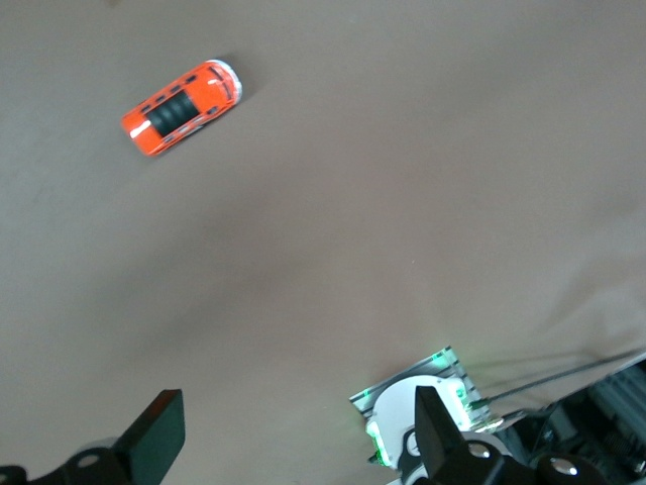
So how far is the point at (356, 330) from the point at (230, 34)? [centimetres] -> ~43.3 cm
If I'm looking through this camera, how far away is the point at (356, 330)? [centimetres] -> Its depth is about 60.9 cm.
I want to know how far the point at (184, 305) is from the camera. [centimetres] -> 55.1 cm.
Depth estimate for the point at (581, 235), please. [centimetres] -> It's roughly 58.0 cm from the lens.
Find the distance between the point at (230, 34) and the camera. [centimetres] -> Depth: 41.2 cm.
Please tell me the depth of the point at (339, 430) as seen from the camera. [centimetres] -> The camera is 70.8 cm from the point at (339, 430).
